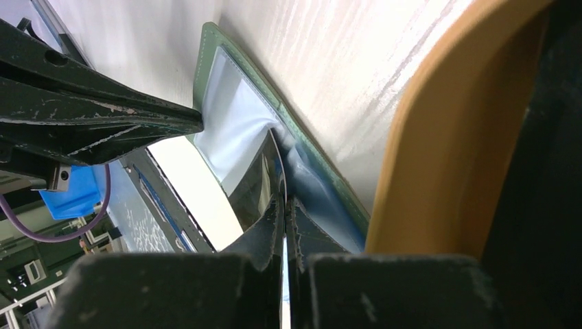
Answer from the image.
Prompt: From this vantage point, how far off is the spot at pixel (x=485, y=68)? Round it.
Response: 3 in

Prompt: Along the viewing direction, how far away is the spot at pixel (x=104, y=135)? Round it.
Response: 7 in

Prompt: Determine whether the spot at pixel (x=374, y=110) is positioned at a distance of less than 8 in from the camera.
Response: yes

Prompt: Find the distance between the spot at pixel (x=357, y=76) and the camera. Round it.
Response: 4 in

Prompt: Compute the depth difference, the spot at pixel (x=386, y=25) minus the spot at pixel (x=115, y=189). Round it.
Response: -19 in

